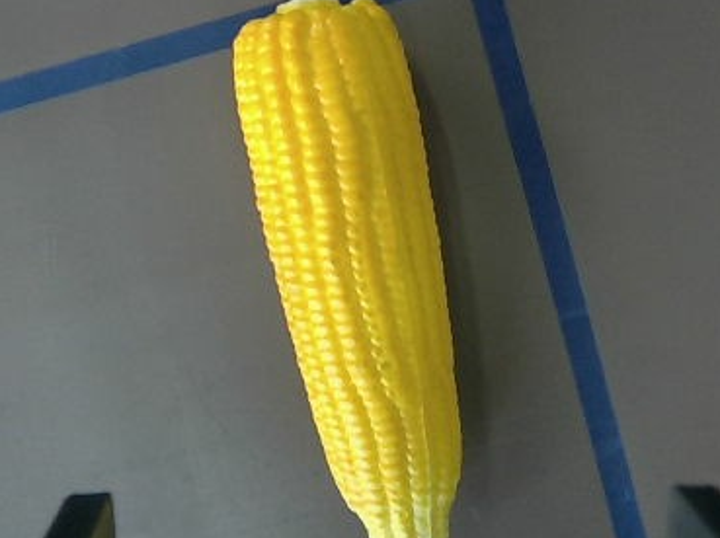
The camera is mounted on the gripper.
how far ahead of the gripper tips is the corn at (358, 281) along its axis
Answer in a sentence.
To be level with the corn at (358, 281), the gripper must still advance 8.9 cm.
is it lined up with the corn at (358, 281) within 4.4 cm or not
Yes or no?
yes
